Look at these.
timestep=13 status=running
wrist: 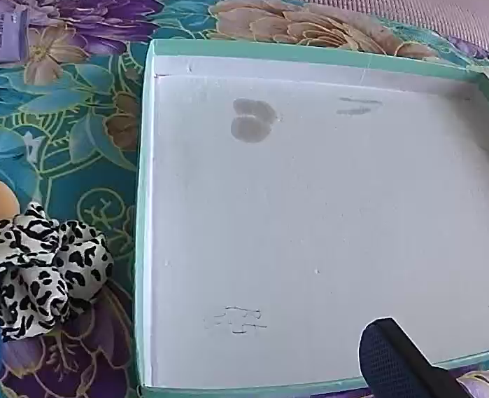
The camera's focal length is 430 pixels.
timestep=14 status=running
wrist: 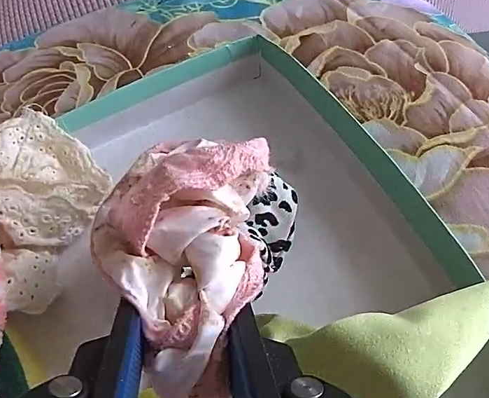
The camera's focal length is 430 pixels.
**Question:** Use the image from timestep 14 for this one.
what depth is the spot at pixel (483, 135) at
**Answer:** Roughly 21.2 centimetres

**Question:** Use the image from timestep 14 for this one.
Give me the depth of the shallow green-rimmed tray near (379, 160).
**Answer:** Roughly 19.0 centimetres

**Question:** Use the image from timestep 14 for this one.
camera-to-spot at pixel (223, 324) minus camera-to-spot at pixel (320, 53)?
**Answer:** Roughly -15.7 centimetres

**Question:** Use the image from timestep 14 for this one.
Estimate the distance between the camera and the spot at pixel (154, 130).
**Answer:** Roughly 23.8 centimetres

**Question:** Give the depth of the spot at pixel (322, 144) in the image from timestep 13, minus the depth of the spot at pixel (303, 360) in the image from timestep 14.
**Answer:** 15.4 centimetres

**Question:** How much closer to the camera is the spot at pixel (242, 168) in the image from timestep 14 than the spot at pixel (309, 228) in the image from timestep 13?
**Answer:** 10.7 centimetres

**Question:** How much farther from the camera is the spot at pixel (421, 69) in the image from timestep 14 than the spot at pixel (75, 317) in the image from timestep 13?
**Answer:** 6.5 centimetres

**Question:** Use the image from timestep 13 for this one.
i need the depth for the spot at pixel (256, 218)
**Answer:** Roughly 23.6 centimetres

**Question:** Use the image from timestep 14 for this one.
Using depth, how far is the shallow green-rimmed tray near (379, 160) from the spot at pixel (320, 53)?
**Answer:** Roughly 10.8 centimetres

